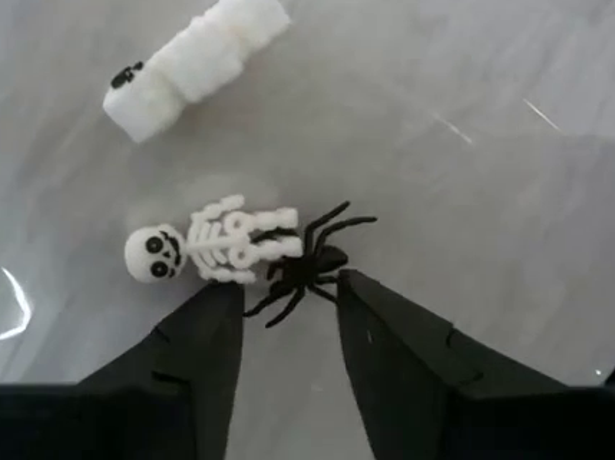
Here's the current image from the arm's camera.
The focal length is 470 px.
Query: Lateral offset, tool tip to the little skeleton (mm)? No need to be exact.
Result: left: 26
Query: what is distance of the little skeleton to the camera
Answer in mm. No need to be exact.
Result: 83
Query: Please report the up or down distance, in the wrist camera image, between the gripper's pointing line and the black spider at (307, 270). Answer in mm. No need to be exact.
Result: up: 11
